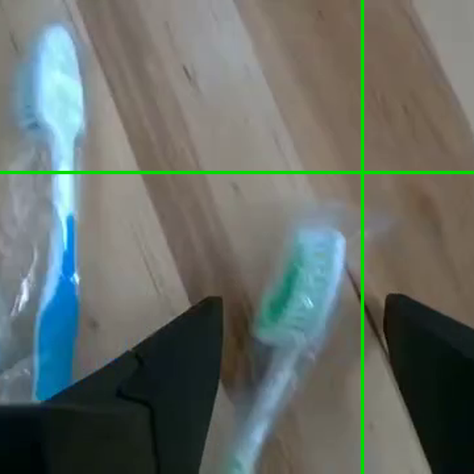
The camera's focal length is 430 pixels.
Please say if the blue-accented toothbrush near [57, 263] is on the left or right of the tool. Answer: Left, no doubt.
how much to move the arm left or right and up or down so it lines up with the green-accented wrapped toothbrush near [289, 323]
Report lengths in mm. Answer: Shift it 6 mm left and 6 mm down.
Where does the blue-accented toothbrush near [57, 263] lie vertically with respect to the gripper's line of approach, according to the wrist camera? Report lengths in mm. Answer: Should be 6 mm up.
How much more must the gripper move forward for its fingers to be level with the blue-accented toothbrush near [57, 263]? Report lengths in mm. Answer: 16 mm from the fingertips.
